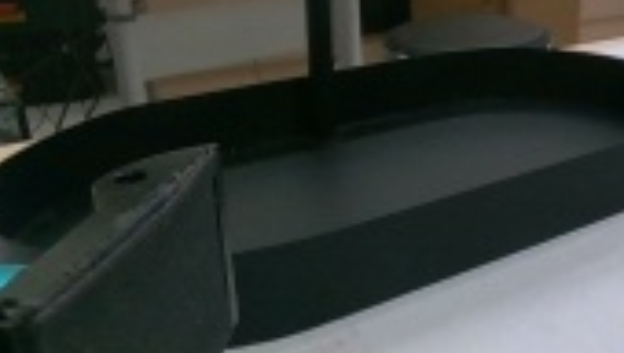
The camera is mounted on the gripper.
What's the camera's distance to point 548,182?
about 27.4 cm
Could you tell me how far apart point 251,108 and point 27,79 really are?
about 246.8 cm
What's the camera's distance to point 251,273?
about 23.6 cm
What distance separates point 27,79 from the camera?
about 269.5 cm
What is the depth value of point 581,284?
about 25.5 cm
